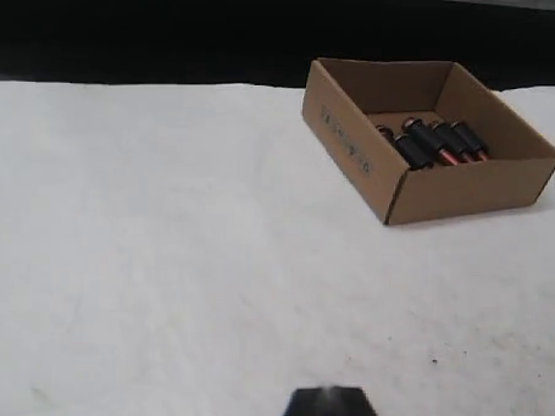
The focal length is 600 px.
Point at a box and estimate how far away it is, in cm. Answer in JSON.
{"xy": [471, 188], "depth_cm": 43.4}
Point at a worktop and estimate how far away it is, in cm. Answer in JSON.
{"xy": [116, 304], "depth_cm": 31.4}
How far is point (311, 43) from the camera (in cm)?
61.2
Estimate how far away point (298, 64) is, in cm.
59.5
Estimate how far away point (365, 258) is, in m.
0.387
